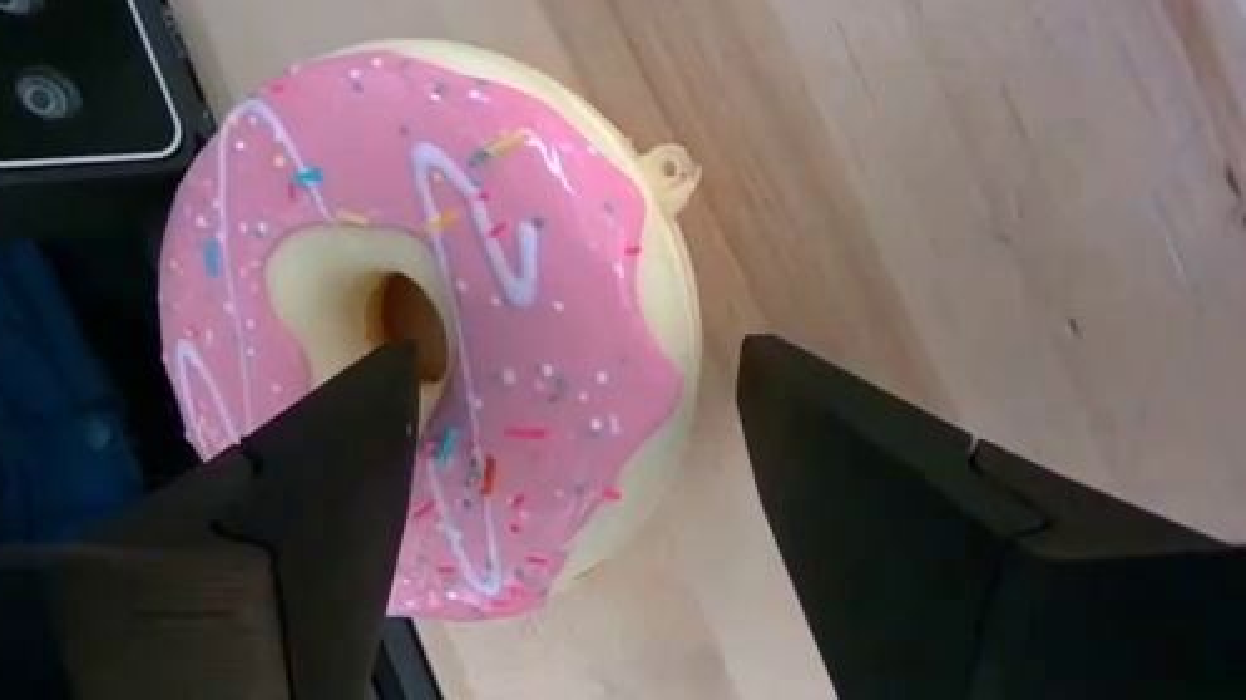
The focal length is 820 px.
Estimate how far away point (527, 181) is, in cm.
9.4
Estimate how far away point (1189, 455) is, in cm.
9.3
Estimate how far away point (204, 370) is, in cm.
11.7
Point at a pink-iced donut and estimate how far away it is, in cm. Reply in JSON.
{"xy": [414, 169], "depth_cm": 9.8}
